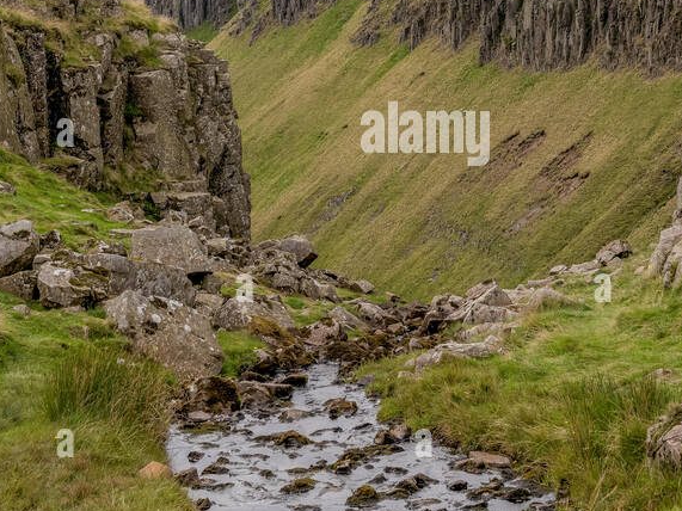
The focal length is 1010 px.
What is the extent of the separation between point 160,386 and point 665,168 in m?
53.3

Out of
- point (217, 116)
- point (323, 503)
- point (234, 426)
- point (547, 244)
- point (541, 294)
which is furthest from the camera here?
point (547, 244)

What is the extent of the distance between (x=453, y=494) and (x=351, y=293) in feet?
86.1

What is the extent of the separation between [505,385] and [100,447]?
9.17 m

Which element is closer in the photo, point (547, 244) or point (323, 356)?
point (323, 356)

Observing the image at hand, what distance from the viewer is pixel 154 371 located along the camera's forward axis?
25.6 m

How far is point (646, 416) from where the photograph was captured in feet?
63.8

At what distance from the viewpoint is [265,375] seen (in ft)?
94.2

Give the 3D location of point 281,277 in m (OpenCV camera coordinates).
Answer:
(-2.19, 0.80, 38.36)

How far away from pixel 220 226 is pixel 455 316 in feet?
45.9

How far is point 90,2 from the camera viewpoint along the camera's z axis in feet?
151

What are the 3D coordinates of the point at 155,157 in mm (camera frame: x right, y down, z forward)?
(-7890, -4268, 44007)

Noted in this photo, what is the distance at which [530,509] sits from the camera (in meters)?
18.6

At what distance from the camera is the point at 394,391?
2628 centimetres

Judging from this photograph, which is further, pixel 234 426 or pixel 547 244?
pixel 547 244

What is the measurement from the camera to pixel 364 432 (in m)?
24.2

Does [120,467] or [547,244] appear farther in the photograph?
[547,244]

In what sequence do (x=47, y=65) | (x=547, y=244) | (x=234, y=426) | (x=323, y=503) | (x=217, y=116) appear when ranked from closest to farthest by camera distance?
1. (x=323, y=503)
2. (x=234, y=426)
3. (x=47, y=65)
4. (x=217, y=116)
5. (x=547, y=244)

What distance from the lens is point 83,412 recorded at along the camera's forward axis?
2248cm

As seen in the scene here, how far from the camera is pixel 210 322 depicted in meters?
29.7

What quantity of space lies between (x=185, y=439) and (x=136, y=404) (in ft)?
4.53

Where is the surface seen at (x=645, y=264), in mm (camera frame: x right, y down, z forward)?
(9611, 291, 31266)

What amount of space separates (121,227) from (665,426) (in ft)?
68.5
